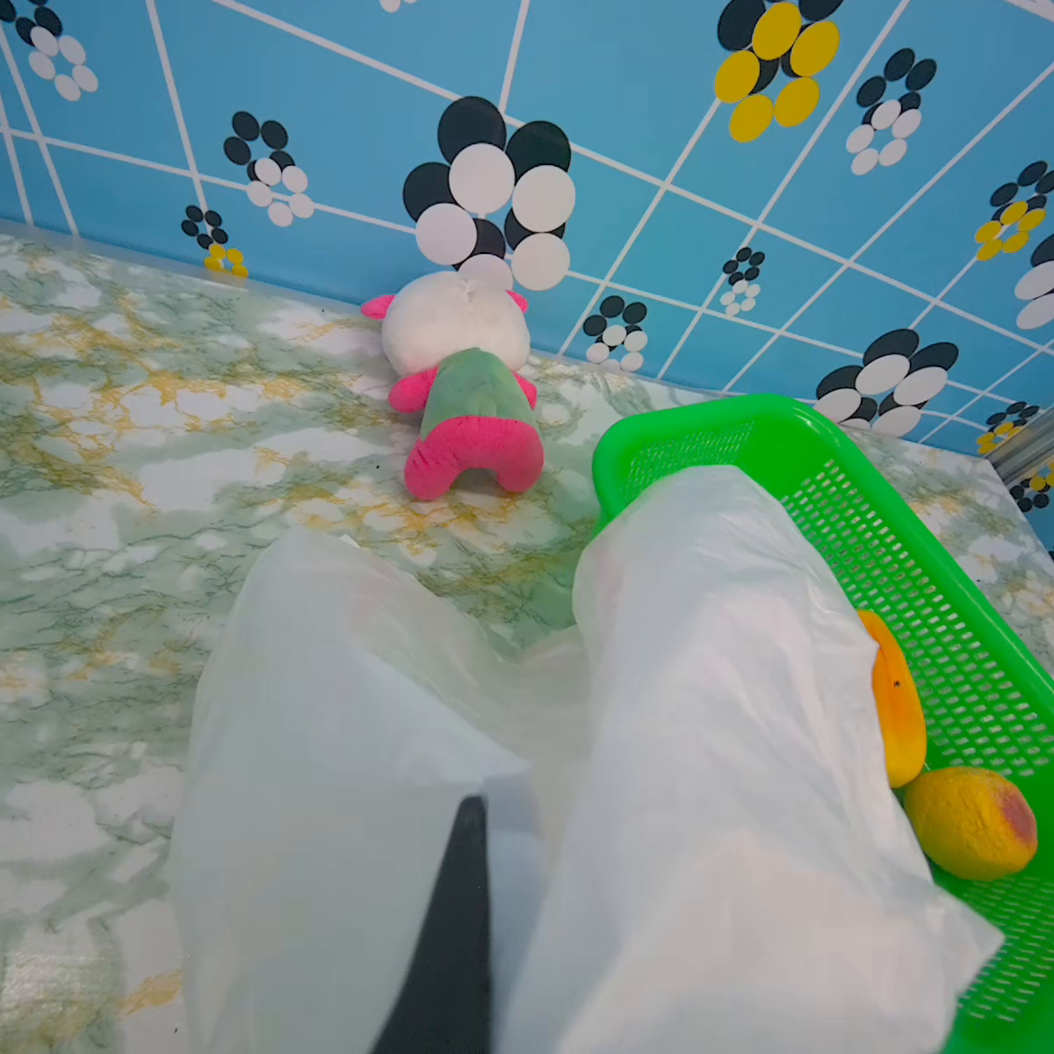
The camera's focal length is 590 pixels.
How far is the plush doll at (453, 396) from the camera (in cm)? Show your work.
Actual size ≈ 16.1 cm
Edges: (439, 272), (463, 471)
Apparent size = sqrt((463 - 439)^2 + (471 - 272)^2) = 200 px
Depth = focal length * actual size / apparent size = 590 * 16.1 / 200 = 47.5 cm
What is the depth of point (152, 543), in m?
0.373
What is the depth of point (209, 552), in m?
0.381
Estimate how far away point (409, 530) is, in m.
0.435
